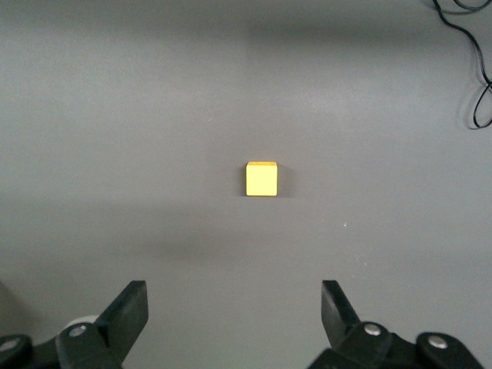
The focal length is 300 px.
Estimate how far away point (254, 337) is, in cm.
60.1
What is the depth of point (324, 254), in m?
0.561
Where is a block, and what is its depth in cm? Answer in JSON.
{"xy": [261, 178], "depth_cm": 49.0}
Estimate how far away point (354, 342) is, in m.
0.099
